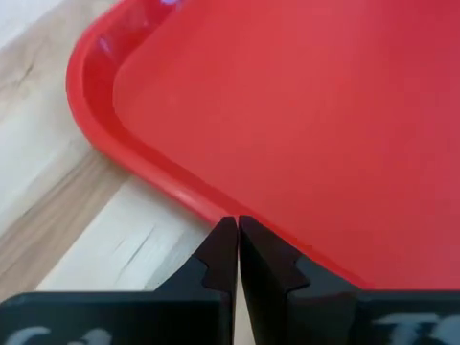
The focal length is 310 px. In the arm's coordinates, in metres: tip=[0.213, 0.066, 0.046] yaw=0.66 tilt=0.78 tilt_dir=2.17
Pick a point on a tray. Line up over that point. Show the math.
Tray: pixel (308, 114)
Going straight down, the gripper lands at: (221, 258)
Offset right in the picture ~ 0.056 m
Offset up in the picture ~ 0.088 m
Picture right, in the arm's axes = (cos(yaw), sin(yaw)) = (cos(0.66), sin(0.66)) = (0.790, 0.613)
Picture up, in the arm's axes = (-sin(yaw), cos(yaw)) = (-0.613, 0.790)
Move = offset right * picture right + offset up * picture up = 0.056 * (0.790, 0.613) + 0.088 * (-0.613, 0.790) = (-0.010, 0.104) m
New position = tip + move = (0.213, 0.066) + (-0.010, 0.104) = (0.203, 0.170) m
Distance to move = sqrt((-0.010)**2 + 0.104**2) = 0.104 m
Lined up before moving (within 0.02 m)? 0.104 >= 0.02, so no
